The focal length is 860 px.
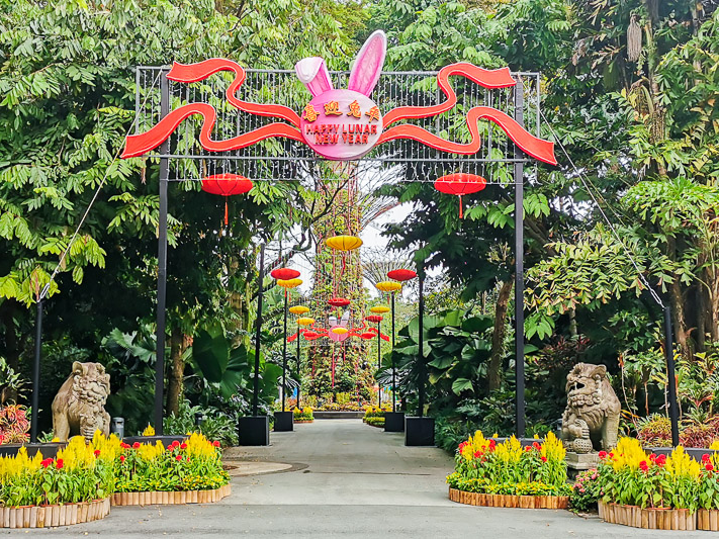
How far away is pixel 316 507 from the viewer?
31.6ft

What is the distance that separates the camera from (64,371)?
17.8 meters

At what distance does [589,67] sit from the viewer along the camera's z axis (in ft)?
52.7

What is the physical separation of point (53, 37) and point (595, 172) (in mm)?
9538

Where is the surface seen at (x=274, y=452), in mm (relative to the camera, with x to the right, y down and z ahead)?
(-1842, 3971, 18652)

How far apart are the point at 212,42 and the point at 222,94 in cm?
82

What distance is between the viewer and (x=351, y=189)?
26.6m

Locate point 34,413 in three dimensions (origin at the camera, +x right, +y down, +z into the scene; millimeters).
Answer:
(-3653, 1616, 9715)

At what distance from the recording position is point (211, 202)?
15.1 m

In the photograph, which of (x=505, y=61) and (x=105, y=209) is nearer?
(x=105, y=209)

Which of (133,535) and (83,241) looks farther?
(83,241)

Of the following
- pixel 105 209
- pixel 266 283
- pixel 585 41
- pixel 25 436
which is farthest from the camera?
pixel 266 283

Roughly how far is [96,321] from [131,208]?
4.22m

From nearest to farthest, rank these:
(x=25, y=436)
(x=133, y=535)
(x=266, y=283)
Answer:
1. (x=133, y=535)
2. (x=25, y=436)
3. (x=266, y=283)

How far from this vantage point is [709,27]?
1437 centimetres

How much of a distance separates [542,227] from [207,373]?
8210 mm

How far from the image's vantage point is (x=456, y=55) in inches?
595

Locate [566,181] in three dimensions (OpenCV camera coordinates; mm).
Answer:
(3688, -1565, 15225)

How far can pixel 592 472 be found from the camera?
9.35m

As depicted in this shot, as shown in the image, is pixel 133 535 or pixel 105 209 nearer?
pixel 133 535

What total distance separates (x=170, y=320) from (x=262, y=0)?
21.1 ft

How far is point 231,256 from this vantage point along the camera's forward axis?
17.8m

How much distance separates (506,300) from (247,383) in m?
9.56
